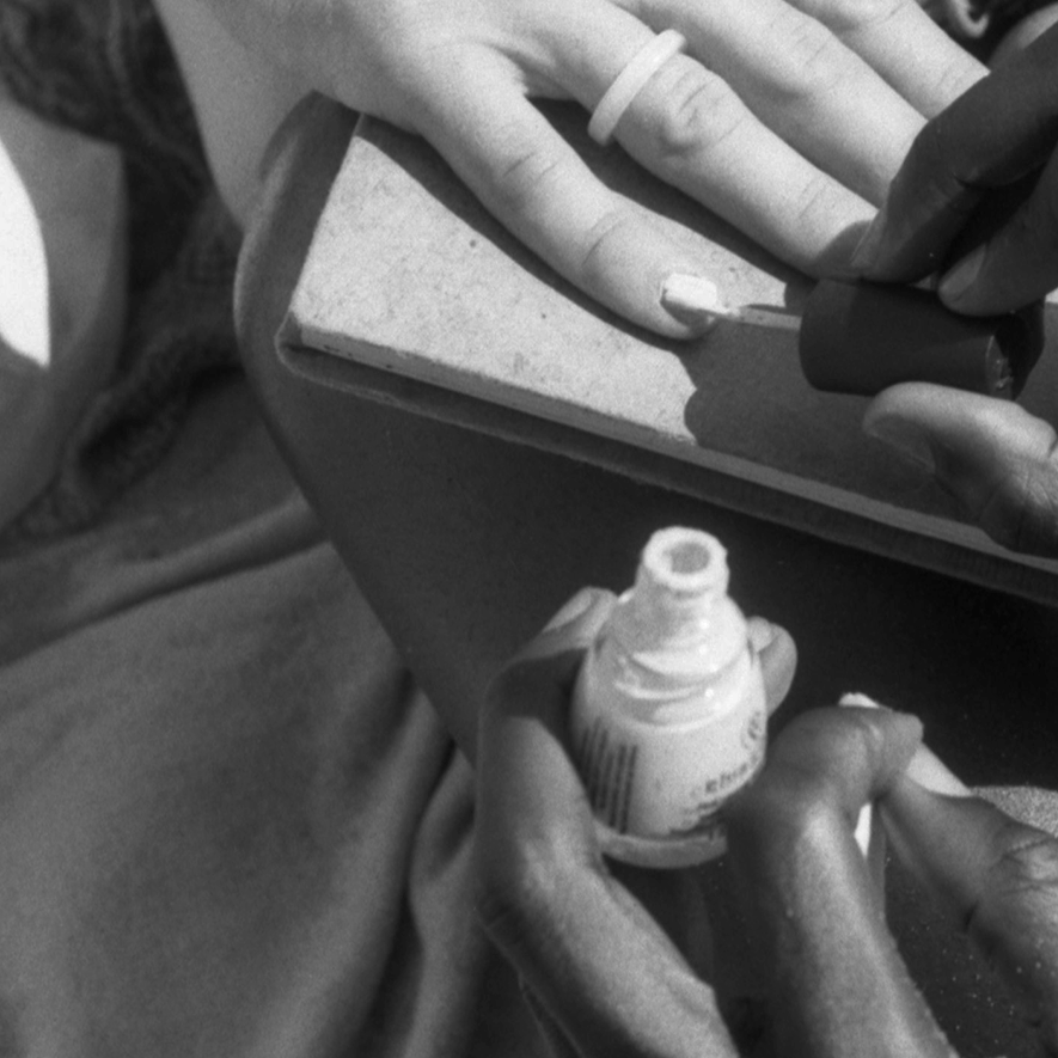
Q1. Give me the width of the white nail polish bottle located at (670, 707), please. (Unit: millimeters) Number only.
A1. 32

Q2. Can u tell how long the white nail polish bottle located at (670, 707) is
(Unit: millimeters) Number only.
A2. 55

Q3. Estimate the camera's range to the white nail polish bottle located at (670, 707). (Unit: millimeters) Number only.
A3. 539

